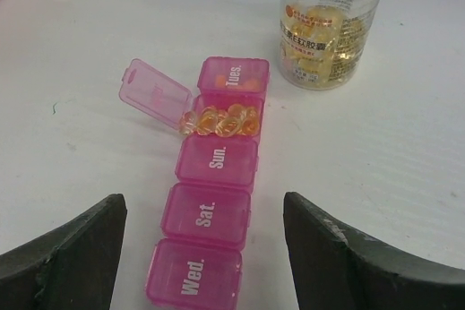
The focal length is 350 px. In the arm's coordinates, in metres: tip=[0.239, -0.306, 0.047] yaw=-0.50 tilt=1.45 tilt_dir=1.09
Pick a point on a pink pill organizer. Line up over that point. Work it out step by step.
Pink pill organizer: at (194, 276)
Where the gripper would land: (207, 212)
Gap right in the picture: about -0.006 m
Gap up in the picture: about -0.028 m
Picture right, in the arm's axes = (cos(yaw), sin(yaw)) = (cos(-0.50), sin(-0.50)) = (0.878, -0.479)
Picture up, in the arm's axes = (-sin(yaw), cos(yaw)) = (0.479, 0.878)
Move = gap right * picture right + gap up * picture up = -0.006 * (0.878, -0.479) + (-0.028) * (0.479, 0.878) = (-0.019, -0.022) m
Goal = tip + move = (0.239, -0.306) + (-0.019, -0.022) = (0.220, -0.328) m
Distance to move = sqrt((-0.019)^2 + (-0.022)^2) = 0.029 m
Lined up before moving (within 0.02 m)? 0.029 >= 0.02, so no
